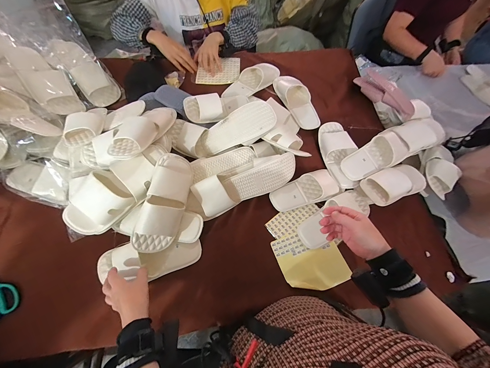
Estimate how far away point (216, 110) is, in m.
0.663
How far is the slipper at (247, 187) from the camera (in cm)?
58.9
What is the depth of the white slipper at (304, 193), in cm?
60.9
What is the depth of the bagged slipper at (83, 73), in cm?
71.4
